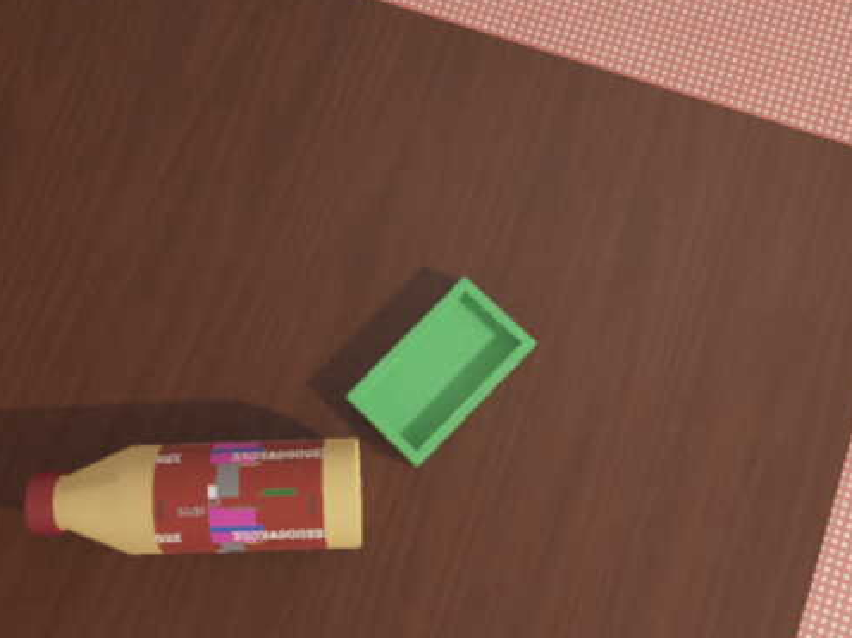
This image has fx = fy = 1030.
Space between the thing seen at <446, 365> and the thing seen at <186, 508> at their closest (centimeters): 1.3
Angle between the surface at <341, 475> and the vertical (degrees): 74
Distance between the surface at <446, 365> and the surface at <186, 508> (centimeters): 15.0
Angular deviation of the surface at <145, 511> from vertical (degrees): 75
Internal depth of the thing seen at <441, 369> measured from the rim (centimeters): 0.8
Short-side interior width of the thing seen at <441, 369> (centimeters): 3.9
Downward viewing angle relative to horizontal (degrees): 78
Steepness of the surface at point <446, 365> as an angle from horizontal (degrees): 0
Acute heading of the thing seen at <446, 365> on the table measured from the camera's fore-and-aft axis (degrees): 39
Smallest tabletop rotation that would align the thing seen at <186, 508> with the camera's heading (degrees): 83
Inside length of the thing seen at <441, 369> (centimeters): 7.6
